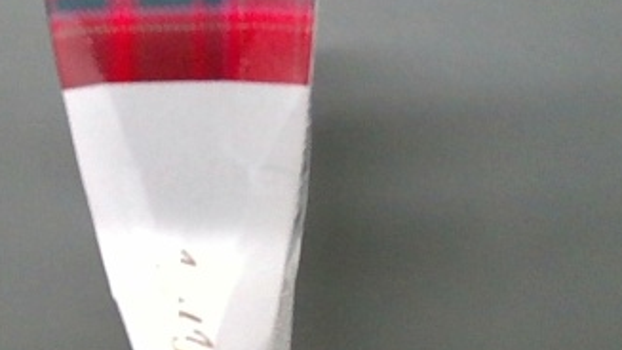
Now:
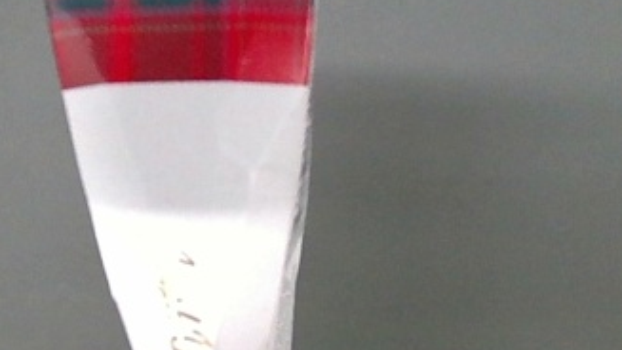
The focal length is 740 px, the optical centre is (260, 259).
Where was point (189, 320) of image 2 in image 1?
moved
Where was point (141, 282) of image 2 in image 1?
moved
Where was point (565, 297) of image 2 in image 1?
out of view
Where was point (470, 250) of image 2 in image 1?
out of view
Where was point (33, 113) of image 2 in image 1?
out of view
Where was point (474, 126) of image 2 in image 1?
out of view
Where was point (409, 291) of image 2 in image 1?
out of view
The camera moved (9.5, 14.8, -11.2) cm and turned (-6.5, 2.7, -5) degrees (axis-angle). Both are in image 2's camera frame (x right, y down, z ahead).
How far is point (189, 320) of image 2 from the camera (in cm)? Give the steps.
Match in image 1: it moved, so can't triangulate
Estimated depth ≈ 12.9 cm
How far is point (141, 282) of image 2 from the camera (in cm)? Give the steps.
Match in image 1: it moved, so can't triangulate
Estimated depth ≈ 12.9 cm
